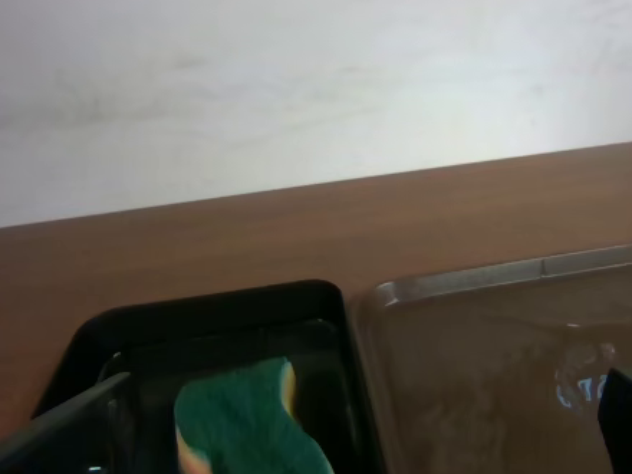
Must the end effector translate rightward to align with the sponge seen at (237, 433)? no
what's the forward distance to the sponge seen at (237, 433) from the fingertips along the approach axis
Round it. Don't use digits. eleven centimetres
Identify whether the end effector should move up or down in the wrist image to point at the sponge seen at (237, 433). down
